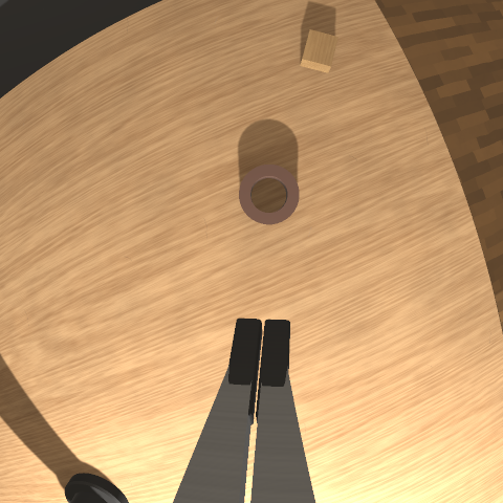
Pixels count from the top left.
Operator: Does the direction the gripper faces take it within 30 mm of the block at <319, 51>? Yes or no?
Robot: no
Operator: For the next grasp on the spot at pixel <145, 56>, shift left or shift right?
Robot: My answer: left.
Operator: how far from the roll of tape at <268, 174> are the gripper tips right now
(Unit: millimeters)
Robot: Around 203 mm to the roll of tape at <268, 174>.
Operator: left or right of the gripper, the spot at pixel <115, 127>?
Robot: Left, judging by the image.
Operator: Please say distance from gripper finger tip until the spot at pixel <14, 249>. (Unit: millimeters)
Robot: It measures 347 mm.
